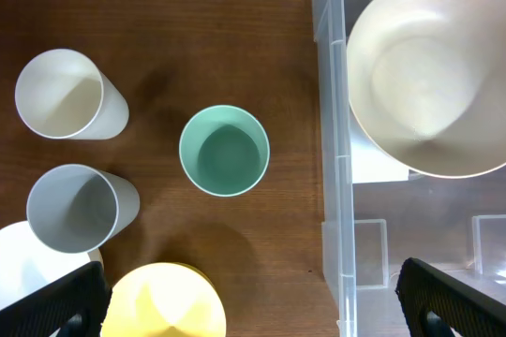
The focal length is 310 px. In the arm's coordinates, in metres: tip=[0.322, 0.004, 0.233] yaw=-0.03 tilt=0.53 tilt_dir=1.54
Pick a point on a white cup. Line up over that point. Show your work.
White cup: at (71, 104)
Going straight down, the gripper lands at: (255, 215)
Error right in the picture ≈ -0.196 m
Error up in the picture ≈ 0.116 m
Picture right, in the arm's axes = (cos(yaw), sin(yaw)) = (cos(-0.03), sin(-0.03)) = (1.000, -0.030)
Picture up, in the arm's axes = (-sin(yaw), cos(yaw)) = (0.030, 1.000)
Move = error right * picture right + error up * picture up = -0.196 * (1.000, -0.030) + 0.116 * (0.030, 1.000) = (-0.193, 0.122) m
Goal = tip + move = (0.322, 0.004) + (-0.193, 0.122) = (0.129, 0.126) m
Distance to move = sqrt((-0.193)^2 + 0.122^2) = 0.228 m
Lined up to begin with (within 0.02 m)? 0.228 >= 0.02, so no
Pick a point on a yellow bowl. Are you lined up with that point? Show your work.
Yellow bowl: at (165, 302)
Going straight down, the gripper lands at: (255, 215)
Error right in the picture ≈ -0.097 m
Error up in the picture ≈ -0.096 m
Picture right, in the arm's axes = (cos(yaw), sin(yaw)) = (cos(-0.03), sin(-0.03)) = (1.000, -0.030)
Picture up, in the arm's axes = (-sin(yaw), cos(yaw)) = (0.030, 1.000)
Move = error right * picture right + error up * picture up = -0.097 * (1.000, -0.030) + (-0.096) * (0.030, 1.000) = (-0.100, -0.093) m
Goal = tip + move = (0.322, 0.004) + (-0.100, -0.093) = (0.222, -0.089) m
Distance to move = sqrt((-0.100)^2 + (-0.093)^2) = 0.137 m
Lined up (within 0.02 m)? 0.137 >= 0.02, so no
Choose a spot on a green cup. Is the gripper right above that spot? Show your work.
Green cup: at (223, 145)
Going straight down, the gripper lands at: (255, 215)
Error right in the picture ≈ -0.036 m
Error up in the picture ≈ 0.077 m
Picture right, in the arm's axes = (cos(yaw), sin(yaw)) = (cos(-0.03), sin(-0.03)) = (1.000, -0.030)
Picture up, in the arm's axes = (-sin(yaw), cos(yaw)) = (0.030, 1.000)
Move = error right * picture right + error up * picture up = -0.036 * (1.000, -0.030) + 0.077 * (0.030, 1.000) = (-0.034, 0.078) m
Goal = tip + move = (0.322, 0.004) + (-0.034, 0.078) = (0.288, 0.082) m
Distance to move = sqrt((-0.034)^2 + 0.078^2) = 0.085 m
Lined up (within 0.02 m)? 0.085 >= 0.02, so no
